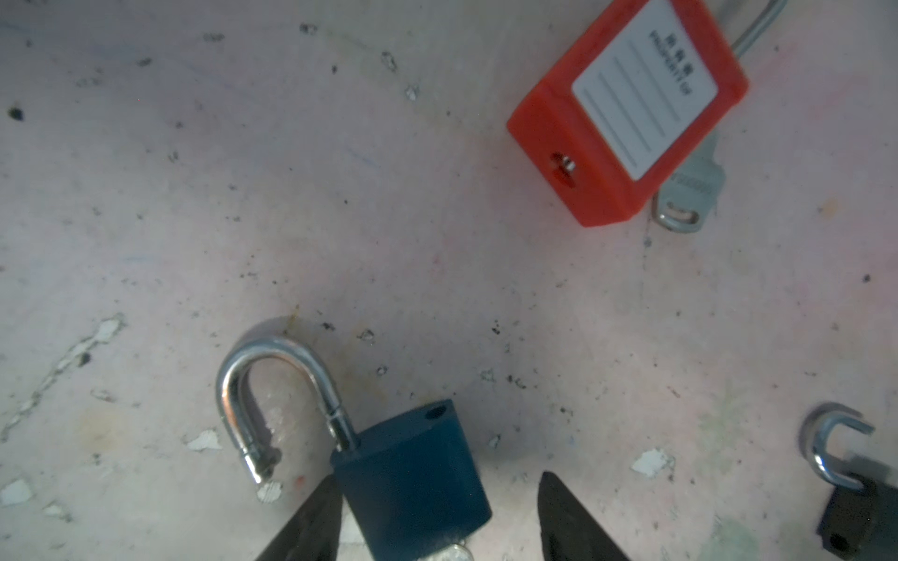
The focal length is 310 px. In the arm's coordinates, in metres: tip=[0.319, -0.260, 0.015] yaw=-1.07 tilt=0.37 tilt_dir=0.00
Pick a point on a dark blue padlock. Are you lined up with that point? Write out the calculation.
Dark blue padlock: pixel (408, 451)
Going straight down, the gripper lands at: (434, 489)
Gap right in the picture ≈ -0.008 m
Gap up in the picture ≈ 0.016 m
Picture right, in the arm's axes = (cos(yaw), sin(yaw)) = (cos(-1.07), sin(-1.07)) = (0.480, -0.877)
Picture up, in the arm's axes = (-sin(yaw), cos(yaw)) = (0.877, 0.480)
Move = gap right * picture right + gap up * picture up = -0.008 * (0.480, -0.877) + 0.016 * (0.877, 0.480) = (0.010, 0.015) m
Goal = tip + move = (0.319, -0.260) + (0.010, 0.015) = (0.329, -0.245) m
Distance to move = sqrt(0.010^2 + 0.015^2) = 0.018 m
Lined up (within 0.02 m)? 0.018 < 0.02, so yes
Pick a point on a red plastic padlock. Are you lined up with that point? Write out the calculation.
Red plastic padlock: pixel (627, 116)
Going straight down, the gripper lands at: (434, 489)
Gap right in the picture ≈ 0.045 m
Gap up in the picture ≈ 0.095 m
Picture right, in the arm's axes = (cos(yaw), sin(yaw)) = (cos(-1.07), sin(-1.07)) = (0.480, -0.877)
Picture up, in the arm's axes = (-sin(yaw), cos(yaw)) = (0.877, 0.480)
Move = gap right * picture right + gap up * picture up = 0.045 * (0.480, -0.877) + 0.095 * (0.877, 0.480) = (0.105, 0.006) m
Goal = tip + move = (0.319, -0.260) + (0.105, 0.006) = (0.424, -0.254) m
Distance to move = sqrt(0.105^2 + 0.006^2) = 0.105 m
Lined up (within 0.02 m)? 0.105 >= 0.02, so no
